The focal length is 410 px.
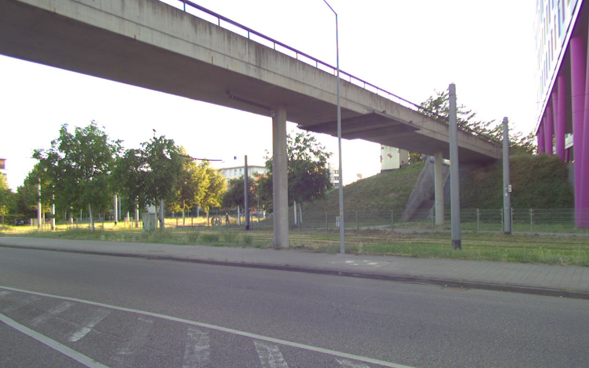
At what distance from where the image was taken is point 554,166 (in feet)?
112

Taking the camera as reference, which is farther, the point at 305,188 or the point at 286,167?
the point at 305,188

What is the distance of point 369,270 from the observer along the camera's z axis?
1060cm

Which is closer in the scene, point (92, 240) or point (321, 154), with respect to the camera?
point (92, 240)

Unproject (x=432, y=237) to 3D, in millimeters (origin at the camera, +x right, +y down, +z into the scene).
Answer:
(7867, 2966, 23499)

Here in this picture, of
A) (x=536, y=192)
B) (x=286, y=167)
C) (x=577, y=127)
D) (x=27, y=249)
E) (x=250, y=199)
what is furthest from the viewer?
(x=250, y=199)

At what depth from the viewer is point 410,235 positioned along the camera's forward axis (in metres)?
24.7

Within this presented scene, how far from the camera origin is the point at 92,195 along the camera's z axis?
25.8m

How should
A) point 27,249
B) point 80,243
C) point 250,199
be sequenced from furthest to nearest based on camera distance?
point 250,199 > point 80,243 > point 27,249

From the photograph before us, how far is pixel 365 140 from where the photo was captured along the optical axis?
26443mm

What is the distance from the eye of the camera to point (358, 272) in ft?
33.8

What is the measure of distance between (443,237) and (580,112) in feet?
39.7

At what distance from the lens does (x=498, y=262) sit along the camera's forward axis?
1123 centimetres

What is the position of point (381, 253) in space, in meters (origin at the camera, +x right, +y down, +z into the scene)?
(2.95, 2.29, 13.85)

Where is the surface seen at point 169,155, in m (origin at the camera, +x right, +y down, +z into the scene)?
(-7.37, -1.63, 24.18)

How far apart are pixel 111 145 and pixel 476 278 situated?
27.7 m

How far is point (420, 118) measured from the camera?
82.4ft

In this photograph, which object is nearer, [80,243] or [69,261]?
[69,261]

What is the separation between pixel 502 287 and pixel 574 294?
1.22 meters

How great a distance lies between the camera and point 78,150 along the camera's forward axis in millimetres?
27072

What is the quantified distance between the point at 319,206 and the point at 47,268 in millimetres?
34441

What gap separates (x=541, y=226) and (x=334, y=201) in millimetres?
21026

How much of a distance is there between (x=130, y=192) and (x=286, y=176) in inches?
426
